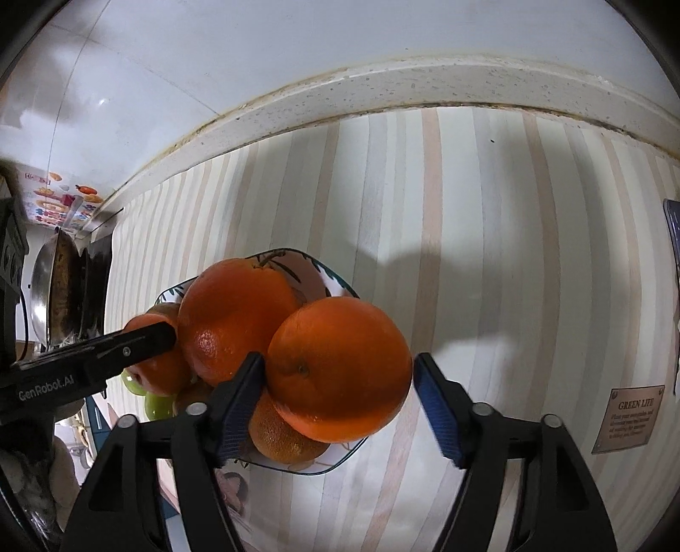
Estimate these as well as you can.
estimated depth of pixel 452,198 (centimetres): 15
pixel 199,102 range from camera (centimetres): 18
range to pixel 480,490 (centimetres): 4
